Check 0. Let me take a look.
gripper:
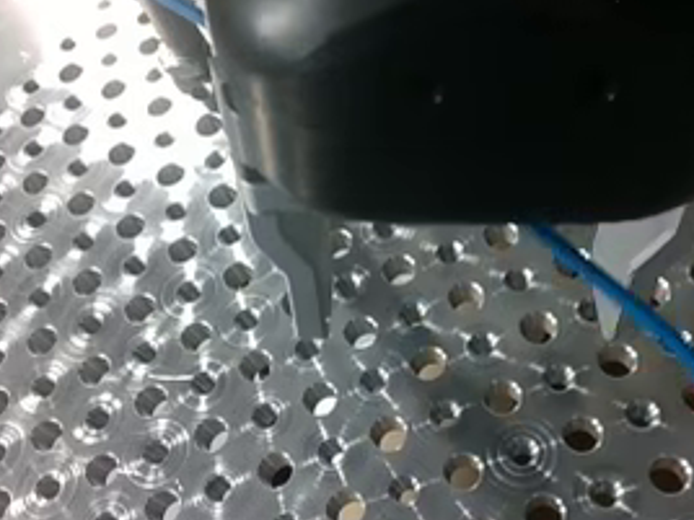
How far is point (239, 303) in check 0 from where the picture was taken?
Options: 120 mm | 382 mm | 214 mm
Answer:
214 mm
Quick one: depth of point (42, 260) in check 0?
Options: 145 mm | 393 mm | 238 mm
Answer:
238 mm
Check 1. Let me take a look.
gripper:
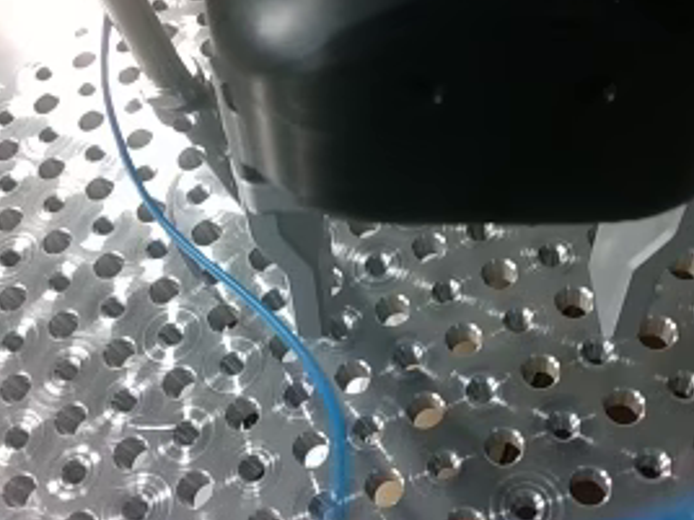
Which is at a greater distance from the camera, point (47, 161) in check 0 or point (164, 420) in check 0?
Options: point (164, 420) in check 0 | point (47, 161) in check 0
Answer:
point (47, 161) in check 0
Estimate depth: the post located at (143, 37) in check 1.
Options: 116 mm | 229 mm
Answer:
229 mm
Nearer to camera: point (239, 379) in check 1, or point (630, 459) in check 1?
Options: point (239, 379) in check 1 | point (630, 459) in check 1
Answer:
point (630, 459) in check 1
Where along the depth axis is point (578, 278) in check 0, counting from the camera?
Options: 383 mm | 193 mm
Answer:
193 mm
